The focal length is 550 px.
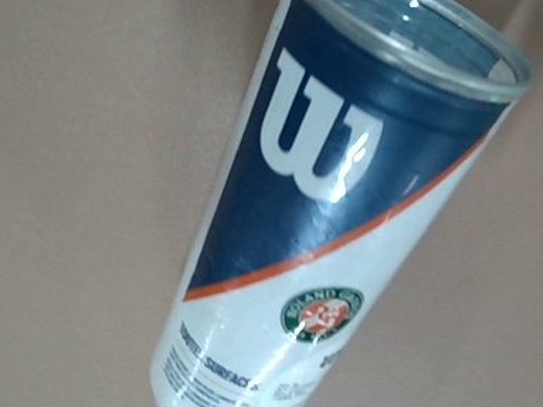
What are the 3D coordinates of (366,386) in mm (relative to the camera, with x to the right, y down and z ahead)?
(56, 108, 314)

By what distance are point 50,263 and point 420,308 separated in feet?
0.631

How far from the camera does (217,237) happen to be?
0.188m

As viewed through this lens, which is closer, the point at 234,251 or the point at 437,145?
the point at 437,145

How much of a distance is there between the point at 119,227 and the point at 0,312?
0.353ft

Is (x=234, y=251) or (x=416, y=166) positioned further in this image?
(x=234, y=251)

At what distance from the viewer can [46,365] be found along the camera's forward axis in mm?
347

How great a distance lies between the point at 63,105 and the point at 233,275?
113 millimetres

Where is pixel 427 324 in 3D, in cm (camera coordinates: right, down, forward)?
(8.2, 6.3, 27.8)

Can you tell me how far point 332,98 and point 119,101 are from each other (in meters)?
0.123

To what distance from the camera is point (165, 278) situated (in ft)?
0.947

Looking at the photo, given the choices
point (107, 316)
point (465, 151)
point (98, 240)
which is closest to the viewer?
point (465, 151)

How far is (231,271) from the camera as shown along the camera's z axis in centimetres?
18.4

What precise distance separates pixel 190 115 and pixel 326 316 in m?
0.103

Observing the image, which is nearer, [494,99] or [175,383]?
[494,99]

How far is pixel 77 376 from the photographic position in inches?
13.76

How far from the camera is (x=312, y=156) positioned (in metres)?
0.150

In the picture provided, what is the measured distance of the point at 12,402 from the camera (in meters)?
0.377

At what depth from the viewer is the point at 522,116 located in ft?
0.682

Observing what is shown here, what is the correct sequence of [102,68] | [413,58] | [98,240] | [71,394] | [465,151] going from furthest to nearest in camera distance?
1. [71,394]
2. [98,240]
3. [102,68]
4. [465,151]
5. [413,58]

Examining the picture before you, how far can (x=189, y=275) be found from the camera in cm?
21.1

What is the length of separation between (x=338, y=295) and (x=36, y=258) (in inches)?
7.27

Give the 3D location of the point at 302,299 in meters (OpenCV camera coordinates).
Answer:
(0.010, 0.032, 0.178)
